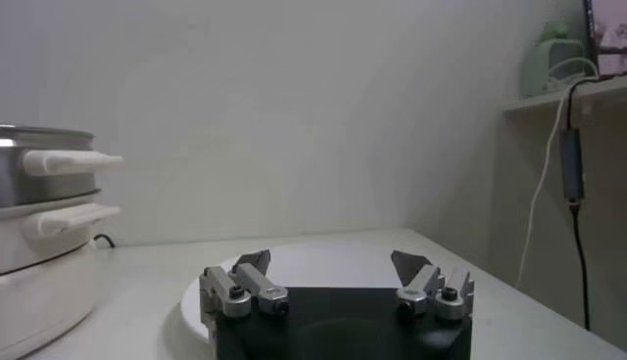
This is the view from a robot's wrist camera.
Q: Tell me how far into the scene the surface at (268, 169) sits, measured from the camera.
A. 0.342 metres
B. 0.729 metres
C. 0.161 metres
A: B.
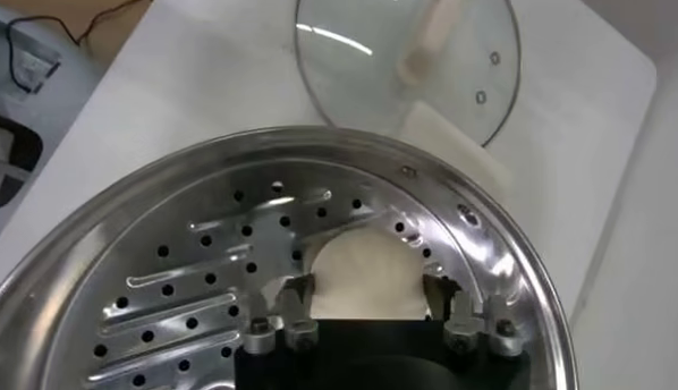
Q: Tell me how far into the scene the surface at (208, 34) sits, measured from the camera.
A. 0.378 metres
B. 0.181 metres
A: A.
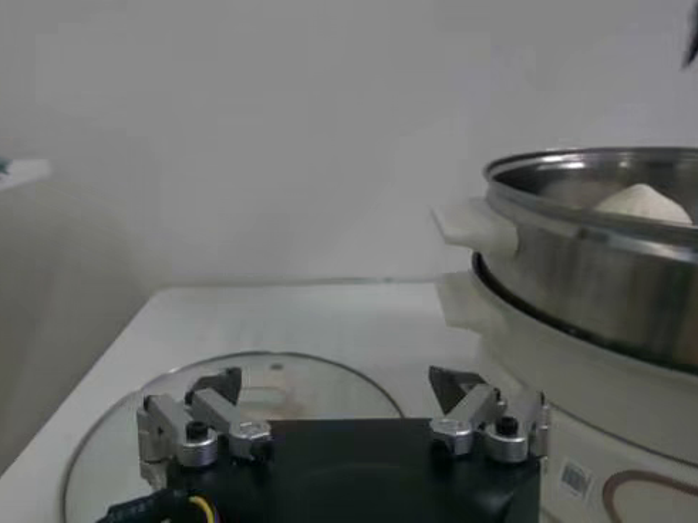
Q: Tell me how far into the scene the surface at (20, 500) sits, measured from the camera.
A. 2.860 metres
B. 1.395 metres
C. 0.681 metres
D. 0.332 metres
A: D.
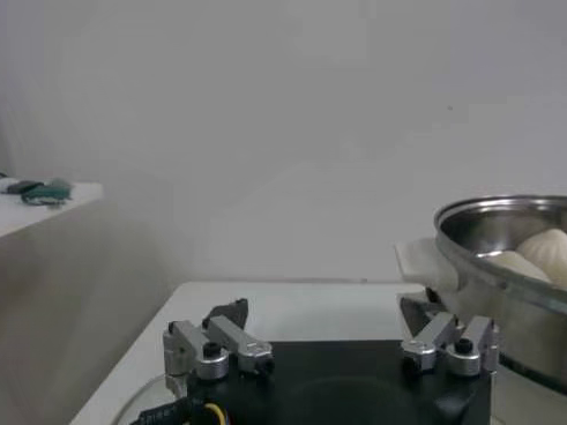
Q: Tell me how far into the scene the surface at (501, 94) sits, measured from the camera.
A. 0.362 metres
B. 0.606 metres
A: B.
